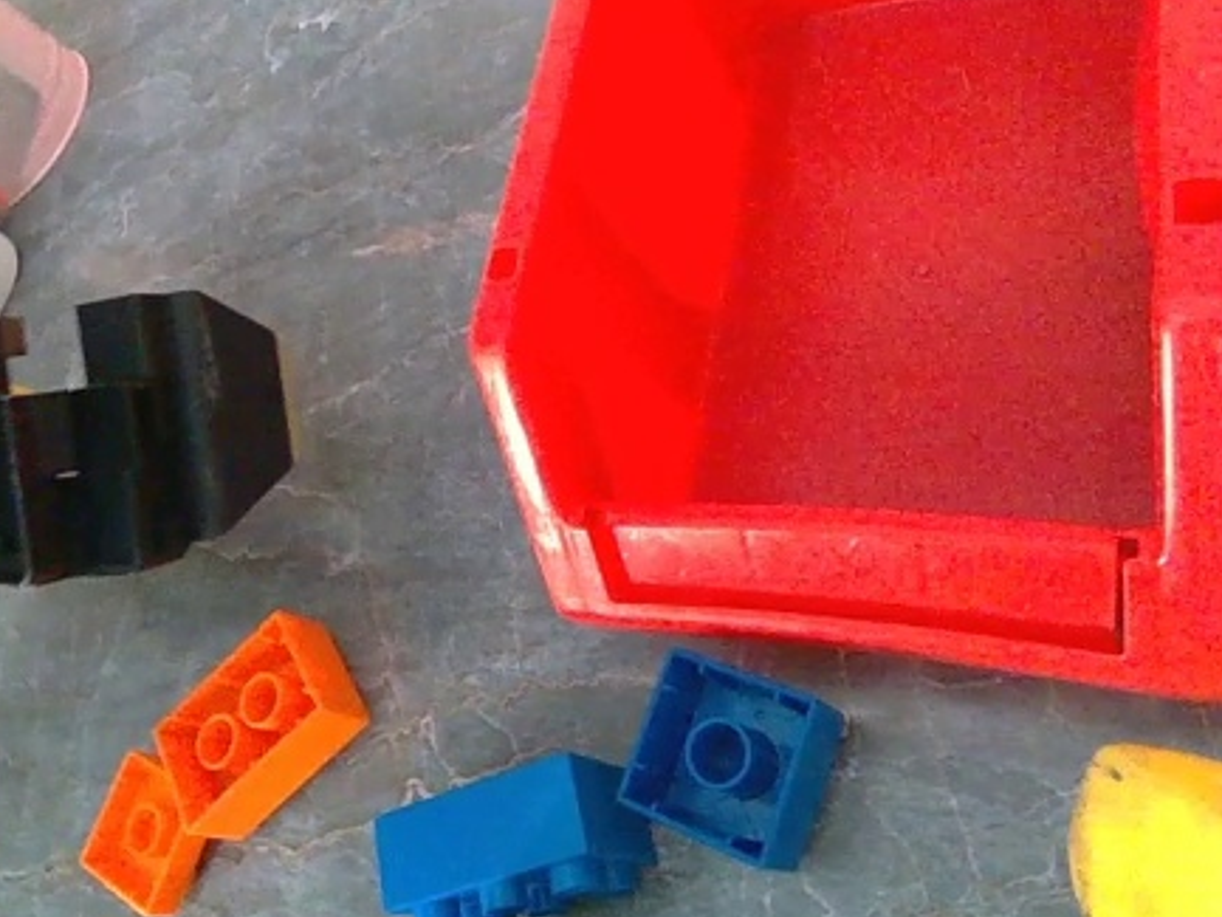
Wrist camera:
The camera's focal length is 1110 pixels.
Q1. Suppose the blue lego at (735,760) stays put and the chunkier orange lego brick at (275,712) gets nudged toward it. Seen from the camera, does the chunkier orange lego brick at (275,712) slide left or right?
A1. Right

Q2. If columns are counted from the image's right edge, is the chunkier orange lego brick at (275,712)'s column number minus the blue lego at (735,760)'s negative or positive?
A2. Positive

